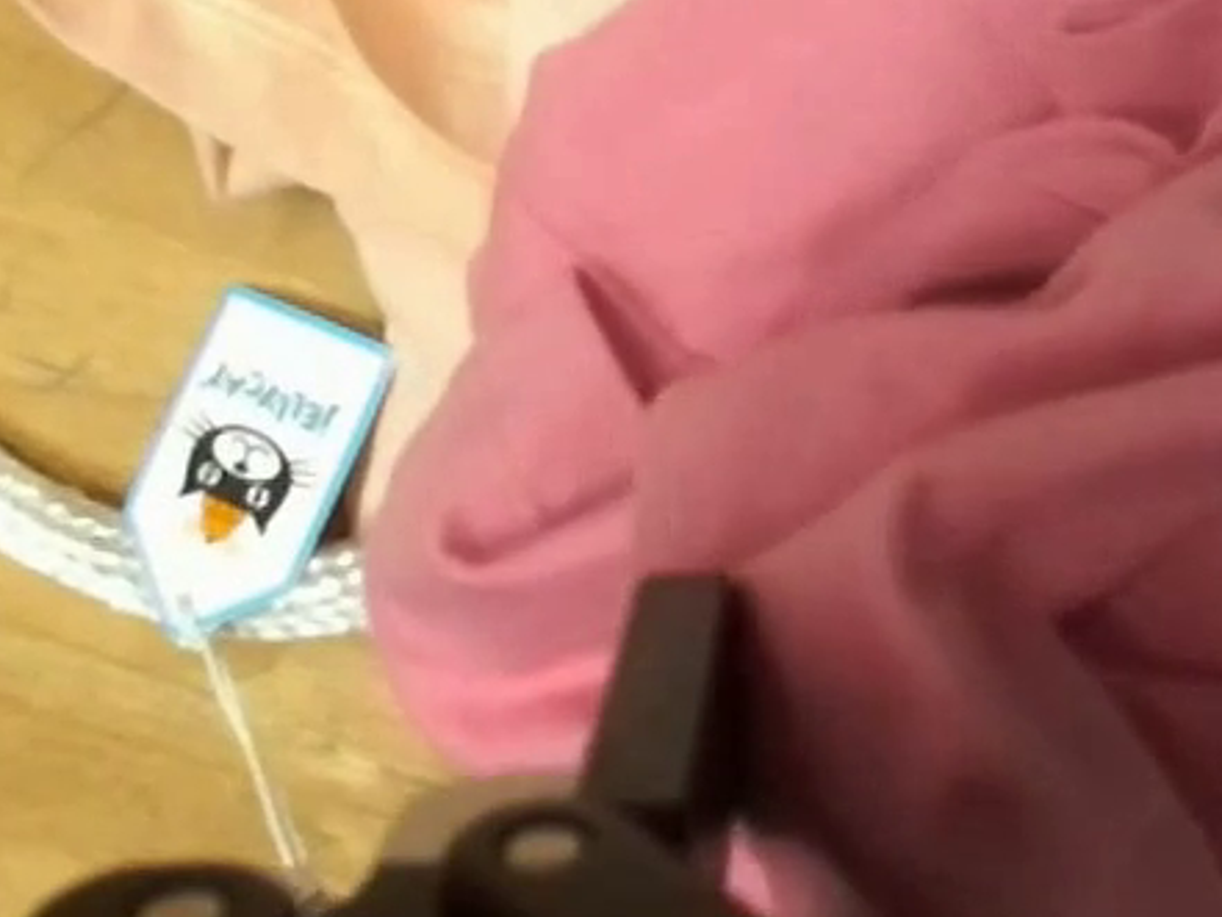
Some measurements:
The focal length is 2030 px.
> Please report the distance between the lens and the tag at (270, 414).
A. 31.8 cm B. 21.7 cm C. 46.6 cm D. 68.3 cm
A
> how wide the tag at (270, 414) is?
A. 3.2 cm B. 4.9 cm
A
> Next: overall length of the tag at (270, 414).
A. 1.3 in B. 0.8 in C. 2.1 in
C
